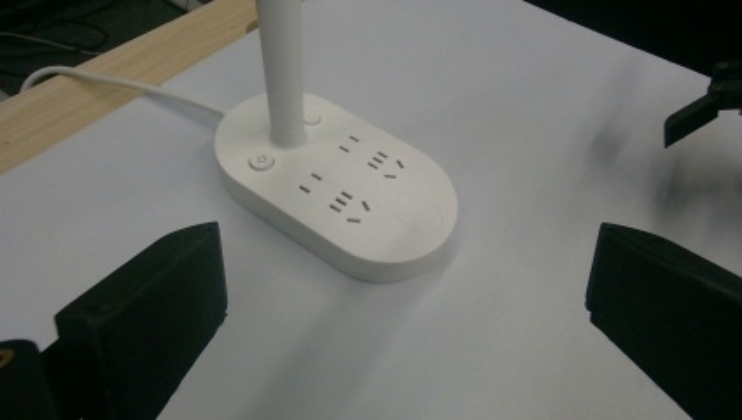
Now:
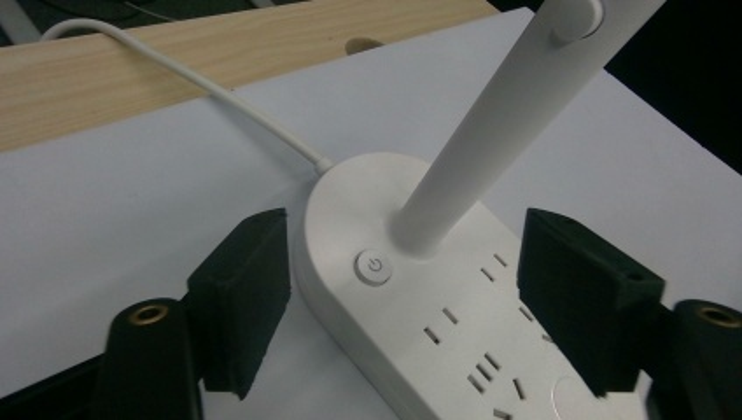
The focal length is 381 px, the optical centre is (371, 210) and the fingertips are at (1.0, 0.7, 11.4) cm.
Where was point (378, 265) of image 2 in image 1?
[263, 158]
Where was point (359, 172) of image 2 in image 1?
[247, 111]
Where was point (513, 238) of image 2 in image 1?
[365, 124]
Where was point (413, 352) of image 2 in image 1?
[293, 200]
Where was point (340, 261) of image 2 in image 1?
[239, 162]
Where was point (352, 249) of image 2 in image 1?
[247, 154]
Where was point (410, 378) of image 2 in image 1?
[291, 213]
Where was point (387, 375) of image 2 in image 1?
[278, 216]
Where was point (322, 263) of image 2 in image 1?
[228, 165]
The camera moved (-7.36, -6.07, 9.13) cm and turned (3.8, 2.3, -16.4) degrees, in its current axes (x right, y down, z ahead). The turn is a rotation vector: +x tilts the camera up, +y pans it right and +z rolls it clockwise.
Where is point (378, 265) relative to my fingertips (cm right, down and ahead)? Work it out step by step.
In image 1: (263, 158)
Lens distortion: small
Corrected for the turn = (263, 158) rotated by (-3.8, -2.3, 16.4) degrees = (263, 152)
Parallax in x = 263 - 378 = -115 px
Pixels from centre = 263 - 371 = -108 px
Depth = (focal length · move right - pixels from centre · move ahead) / parallax = (381 · (-7.36) - (-108) · 9.13) / (-115) = (-2804.16 - (-986.04)) / (-115) = -1818.12 / (-115) = 15.8 cm
Right of the camera = (x - centre x) · depth / focal length = (378 - 371) · 15.8 / 381 = 0.3 cm
Down from the camera = (y - centre y) · depth / focal length = (265 - 210) · 15.8 / 381 = 2.3 cm
Offset = (right, down, depth) - fingertips = (0.3, 2.3, 15.8) - (1.0, 0.7, 11.4) = (-0.7, 1.6, 4.4) cm
Would closing now pinch that exact spot? no
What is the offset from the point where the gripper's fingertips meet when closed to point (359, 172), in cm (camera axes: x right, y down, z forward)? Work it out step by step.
In image 1: (247, 111)
Lens distortion: small
Corrected for the turn = (247, 111) rotated by (-3.8, -2.3, 16.4) degrees = (262, 103)
Parallax in x = 262 - 359 = -97 px
Pixels from centre = 262 - 371 = -109 px
Depth = (focal length · move right - pixels from centre · move ahead) / parallax = (381 · (-7.36) - (-109) · 9.13) / (-97) = (-2804.16 - (-995.17)) / (-97) = -1808.99 / (-97) = 18.6 cm
Right of the camera = (x - centre x) · depth / focal length = (359 - 371) · 18.6 / 381 = -0.6 cm
Down from the camera = (y - centre y) · depth / focal length = (172 - 210) · 18.6 / 381 = -1.9 cm
Offset = (right, down, depth) - fingertips = (-0.6, -1.9, 18.6) - (1.0, 0.7, 11.4) = (-1.6, -2.6, 7.2) cm
Would closing now pinch that exact spot? no
